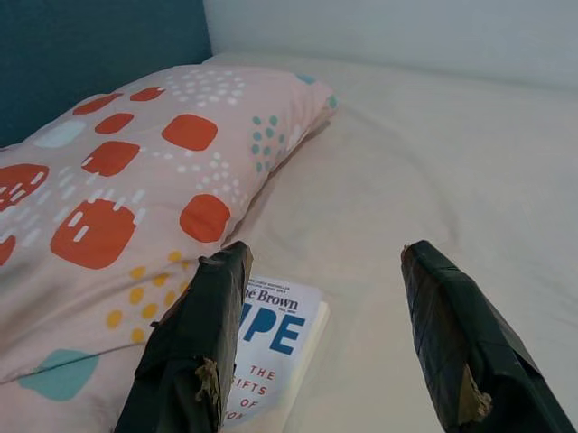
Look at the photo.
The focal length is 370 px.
the depth at the surface at x=508, y=347? Report lengths in centimetres.
Answer: 6.4 cm.
How far apart are the surface at x=261, y=335 and the surface at x=508, y=347 in real space, point to point? Report lengths in centimetres.
Answer: 33.5 cm.
how far apart the surface at x=135, y=279 and the surface at x=44, y=416
Report lengths in centimetres.
Answer: 11.7 cm.
